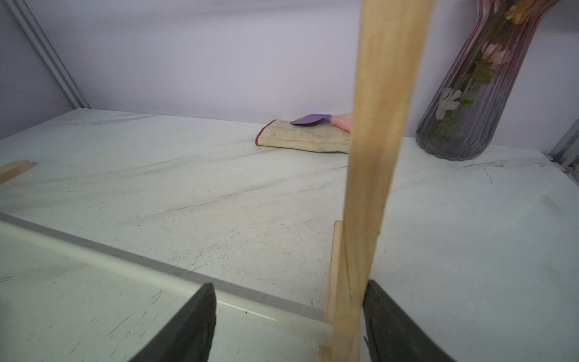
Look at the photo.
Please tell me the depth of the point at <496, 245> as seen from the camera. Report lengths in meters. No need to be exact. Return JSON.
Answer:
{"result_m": 0.22}
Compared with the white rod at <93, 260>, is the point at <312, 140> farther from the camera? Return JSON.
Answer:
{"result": true}
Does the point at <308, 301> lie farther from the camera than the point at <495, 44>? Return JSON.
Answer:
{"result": false}
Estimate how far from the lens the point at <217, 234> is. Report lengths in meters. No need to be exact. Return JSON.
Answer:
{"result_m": 0.25}
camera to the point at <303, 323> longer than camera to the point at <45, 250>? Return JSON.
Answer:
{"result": false}
